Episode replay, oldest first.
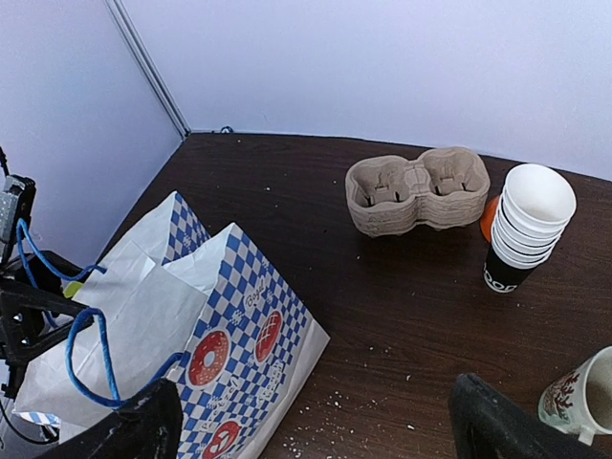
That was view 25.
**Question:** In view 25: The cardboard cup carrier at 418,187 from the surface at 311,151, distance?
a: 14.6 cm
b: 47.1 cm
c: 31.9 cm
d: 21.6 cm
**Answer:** c

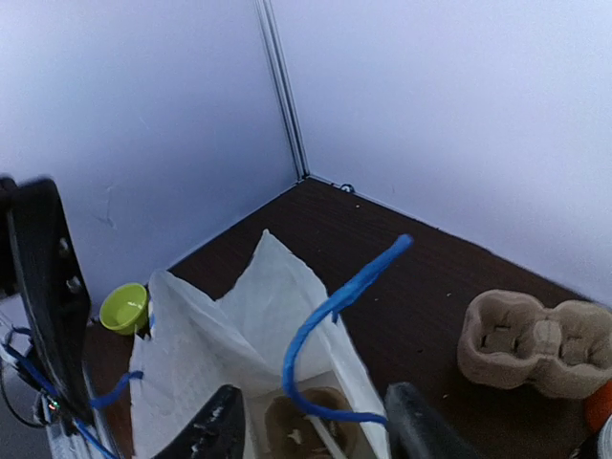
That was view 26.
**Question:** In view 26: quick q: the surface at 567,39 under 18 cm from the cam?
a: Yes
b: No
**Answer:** b

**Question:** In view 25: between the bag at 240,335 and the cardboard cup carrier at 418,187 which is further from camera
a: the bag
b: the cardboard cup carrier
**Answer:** b

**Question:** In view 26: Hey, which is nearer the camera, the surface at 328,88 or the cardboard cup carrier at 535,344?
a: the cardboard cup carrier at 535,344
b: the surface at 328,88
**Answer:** a

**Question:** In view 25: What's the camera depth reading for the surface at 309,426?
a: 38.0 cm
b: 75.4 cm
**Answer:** a

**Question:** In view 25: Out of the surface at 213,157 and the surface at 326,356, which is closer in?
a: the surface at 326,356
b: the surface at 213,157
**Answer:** a

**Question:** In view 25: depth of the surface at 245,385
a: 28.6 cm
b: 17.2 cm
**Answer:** a

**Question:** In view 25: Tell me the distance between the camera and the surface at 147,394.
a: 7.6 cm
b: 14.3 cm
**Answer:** a

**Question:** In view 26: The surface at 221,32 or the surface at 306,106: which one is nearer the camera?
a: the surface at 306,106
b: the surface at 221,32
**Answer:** b

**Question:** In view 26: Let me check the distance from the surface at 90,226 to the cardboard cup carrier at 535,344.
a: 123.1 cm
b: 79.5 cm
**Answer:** b

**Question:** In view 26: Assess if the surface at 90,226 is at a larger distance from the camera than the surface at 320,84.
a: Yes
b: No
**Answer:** b

